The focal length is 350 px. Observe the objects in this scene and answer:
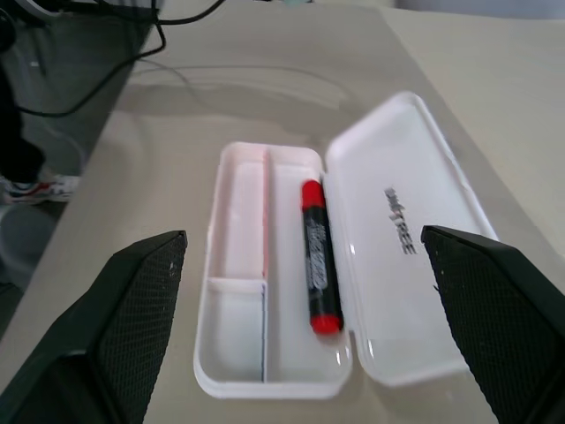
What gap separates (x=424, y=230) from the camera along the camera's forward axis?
0.340ft

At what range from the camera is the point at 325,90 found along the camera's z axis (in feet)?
1.32

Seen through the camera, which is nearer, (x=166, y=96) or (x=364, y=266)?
(x=364, y=266)

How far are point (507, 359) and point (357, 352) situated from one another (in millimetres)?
141

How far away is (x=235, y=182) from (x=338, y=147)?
93 millimetres

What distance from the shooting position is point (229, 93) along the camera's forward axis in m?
0.38

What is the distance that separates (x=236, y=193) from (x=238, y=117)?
0.11m

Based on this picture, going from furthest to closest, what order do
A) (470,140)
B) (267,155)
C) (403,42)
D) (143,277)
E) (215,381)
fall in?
(403,42), (470,140), (267,155), (215,381), (143,277)

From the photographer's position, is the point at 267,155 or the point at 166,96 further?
the point at 166,96

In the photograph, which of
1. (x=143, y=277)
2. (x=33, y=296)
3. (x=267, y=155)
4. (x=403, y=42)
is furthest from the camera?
(x=403, y=42)

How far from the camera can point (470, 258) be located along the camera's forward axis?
0.08 m

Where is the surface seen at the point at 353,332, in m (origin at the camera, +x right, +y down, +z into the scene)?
(0.047, 0.075, 0.215)

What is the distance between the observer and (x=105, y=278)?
68mm

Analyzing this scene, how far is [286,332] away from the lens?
215mm

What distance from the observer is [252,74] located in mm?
412

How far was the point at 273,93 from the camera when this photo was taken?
1.280 feet

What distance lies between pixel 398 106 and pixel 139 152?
8.89 inches

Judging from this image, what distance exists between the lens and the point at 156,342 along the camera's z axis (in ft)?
0.25

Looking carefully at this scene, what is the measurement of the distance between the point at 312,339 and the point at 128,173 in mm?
204

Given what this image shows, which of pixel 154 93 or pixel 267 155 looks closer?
pixel 267 155

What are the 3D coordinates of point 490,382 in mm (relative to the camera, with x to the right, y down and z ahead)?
(44, 35, 70)

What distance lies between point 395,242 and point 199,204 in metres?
0.15

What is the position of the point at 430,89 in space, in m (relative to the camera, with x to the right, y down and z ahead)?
(0.187, -0.149, 0.422)
